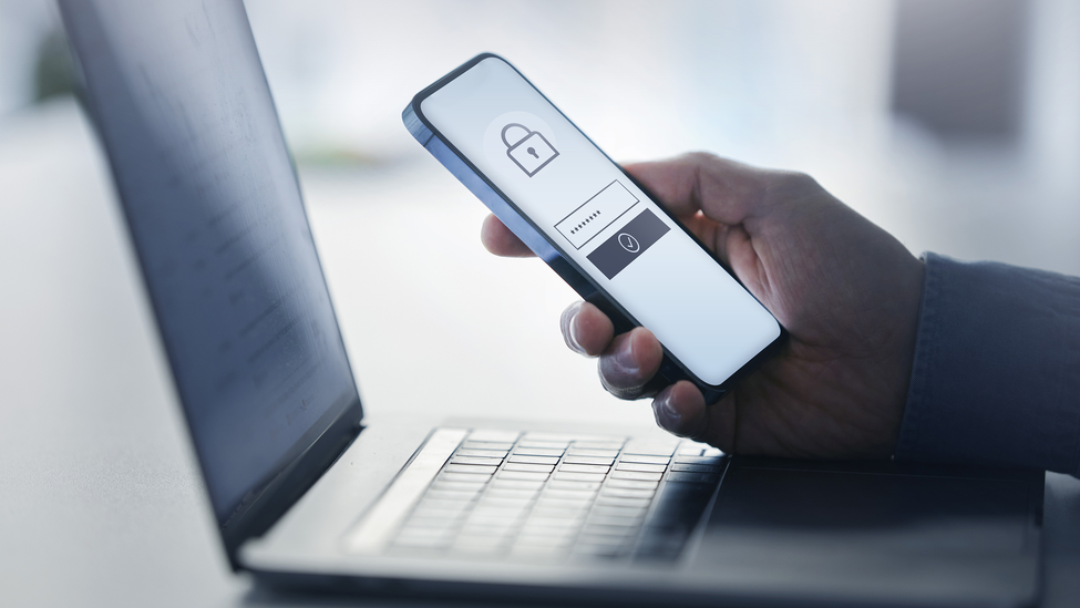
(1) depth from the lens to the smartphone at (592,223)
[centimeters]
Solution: 35.9 centimeters.
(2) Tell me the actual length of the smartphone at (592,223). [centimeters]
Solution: 14.0 centimeters.
